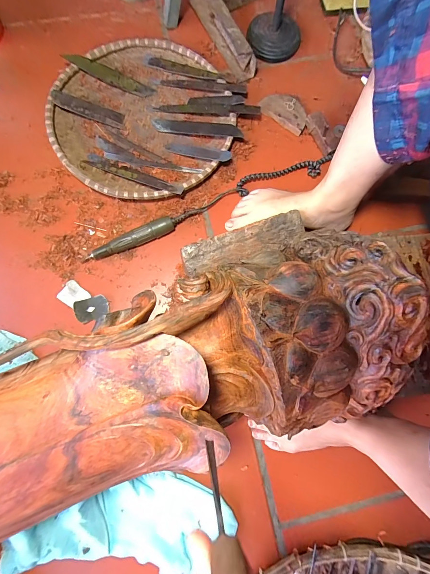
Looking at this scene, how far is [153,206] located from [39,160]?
23.3cm

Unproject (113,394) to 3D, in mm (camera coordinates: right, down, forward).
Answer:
(-88, 94, 237)

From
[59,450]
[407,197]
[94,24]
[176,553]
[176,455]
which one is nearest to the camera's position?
[59,450]

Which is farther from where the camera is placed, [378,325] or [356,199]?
[356,199]

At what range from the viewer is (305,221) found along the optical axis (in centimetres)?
45.2

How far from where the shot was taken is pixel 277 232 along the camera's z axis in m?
0.426

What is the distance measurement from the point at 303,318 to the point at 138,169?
0.423 meters

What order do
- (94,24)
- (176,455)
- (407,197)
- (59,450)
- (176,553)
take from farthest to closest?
1. (94,24)
2. (407,197)
3. (176,553)
4. (176,455)
5. (59,450)

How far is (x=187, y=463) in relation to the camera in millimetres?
267

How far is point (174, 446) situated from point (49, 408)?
0.116 metres

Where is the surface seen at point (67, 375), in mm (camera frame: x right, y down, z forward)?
(-133, 79, 246)

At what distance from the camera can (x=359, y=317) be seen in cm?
25.4

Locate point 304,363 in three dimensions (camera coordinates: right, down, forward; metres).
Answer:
(0.080, 0.068, 0.242)

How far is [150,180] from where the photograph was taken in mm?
482

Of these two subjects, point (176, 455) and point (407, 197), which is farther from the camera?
point (407, 197)

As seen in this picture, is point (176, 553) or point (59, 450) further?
point (176, 553)

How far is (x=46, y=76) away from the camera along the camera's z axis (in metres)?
0.558

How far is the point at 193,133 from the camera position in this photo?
52.1 cm

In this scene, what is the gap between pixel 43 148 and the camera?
518 mm

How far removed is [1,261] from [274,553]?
2.058 feet

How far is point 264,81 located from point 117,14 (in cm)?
35.6

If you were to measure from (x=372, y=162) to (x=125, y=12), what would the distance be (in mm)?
633

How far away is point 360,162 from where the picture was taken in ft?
1.144
